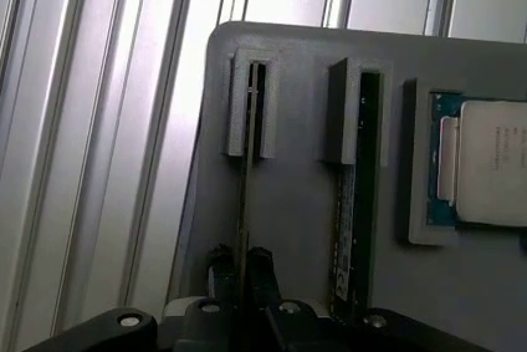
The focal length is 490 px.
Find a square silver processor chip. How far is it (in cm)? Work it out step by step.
Pixel: (512, 142)
Edge pixels: (509, 226), (515, 103)
Span in pixels = sqrt((515 - 509)^2 + (226 - 103)^2) = 123 px
Actual span ≈ 4.3 cm
Distance = focal length * actual span / span in pixels = 490 * 4.3 / 123 = 17.1 cm
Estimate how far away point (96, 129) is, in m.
0.187
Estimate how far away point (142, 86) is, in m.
0.187
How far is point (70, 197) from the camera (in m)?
0.184
